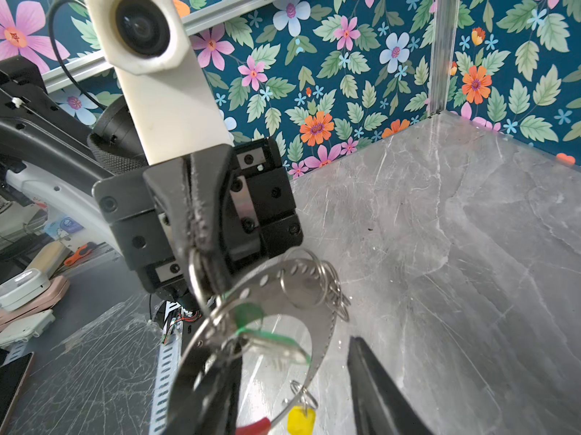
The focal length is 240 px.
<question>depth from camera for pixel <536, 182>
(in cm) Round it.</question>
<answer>It's 45cm away.</answer>
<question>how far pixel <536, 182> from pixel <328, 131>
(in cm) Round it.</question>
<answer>About 48cm apart.</answer>
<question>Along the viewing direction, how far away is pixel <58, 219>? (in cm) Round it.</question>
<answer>The depth is 68cm.</answer>
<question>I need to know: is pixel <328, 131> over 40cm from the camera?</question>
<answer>yes</answer>
